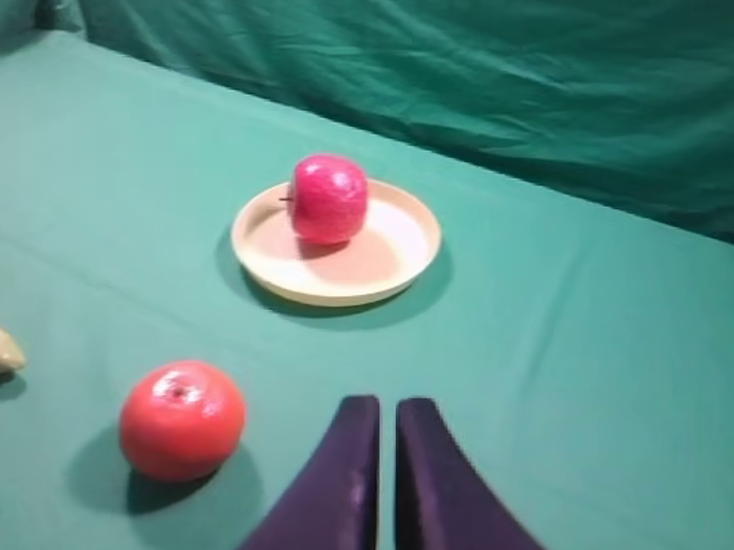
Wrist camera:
Determine whether the spot at (601, 59) is positioned at a distance of less than 20 inches from the camera. Yes or no? No
Tell me the distance between the camera and the spot at (433, 130). [inches] 33.1
i need the depth for the spot at (409, 543)
[inches] 3.7
Range to the spot at (61, 425), in inches? 19.9
Determine whether the spot at (697, 49) is positioned at a distance of less than 10 inches from the camera. Yes or no? No
Give me the range from the camera to the spot at (161, 235). [inches] 26.6
Could you check if the spot at (239, 311) is closer to the camera than 50 inches? Yes or no? Yes
